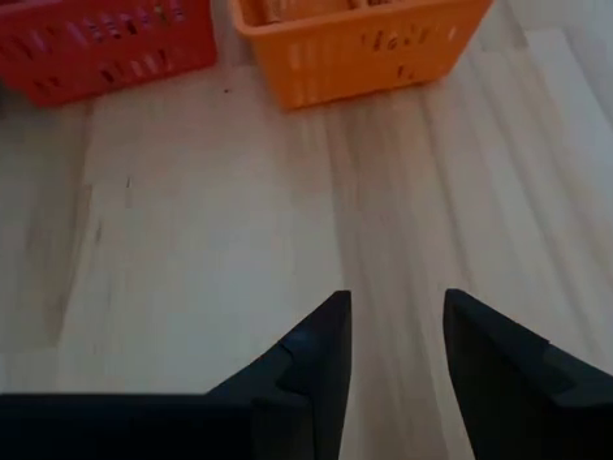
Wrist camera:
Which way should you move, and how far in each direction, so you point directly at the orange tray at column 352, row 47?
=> left 1.4 cm; up 6.8 cm
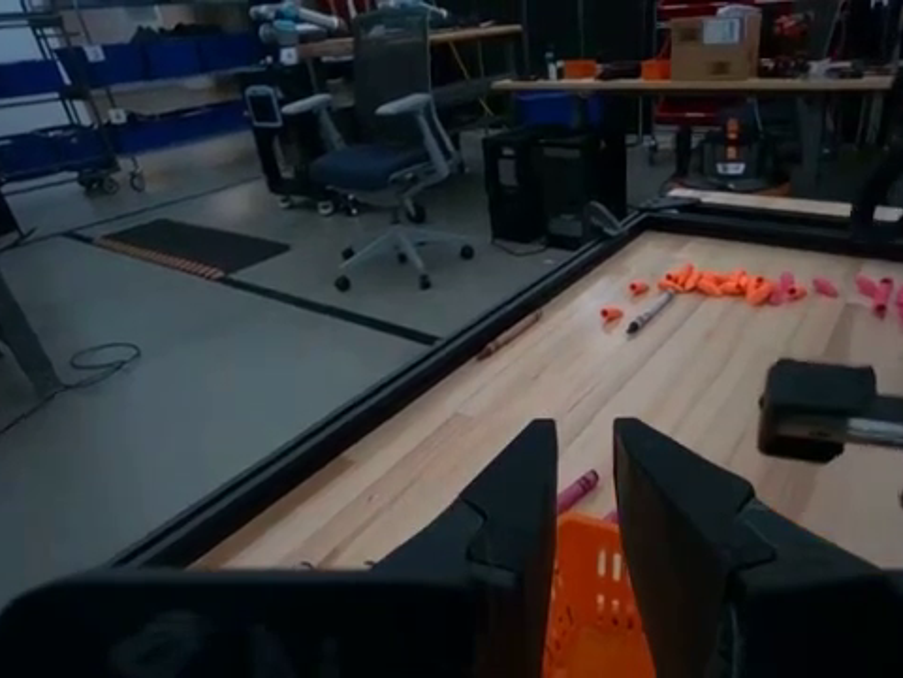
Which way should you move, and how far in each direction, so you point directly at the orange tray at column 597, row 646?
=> right 1.5 cm; down 16.3 cm
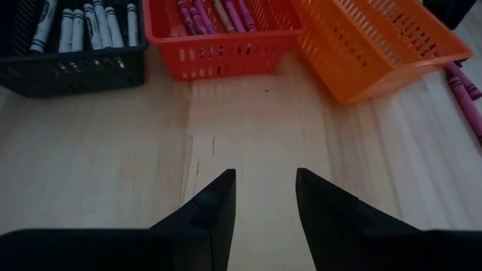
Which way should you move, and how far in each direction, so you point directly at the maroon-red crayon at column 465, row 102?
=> right 20.2 cm; up 0.5 cm
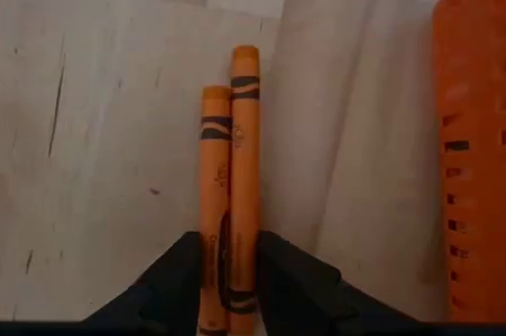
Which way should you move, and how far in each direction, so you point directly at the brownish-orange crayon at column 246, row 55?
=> right 0.2 cm; up 5.5 cm
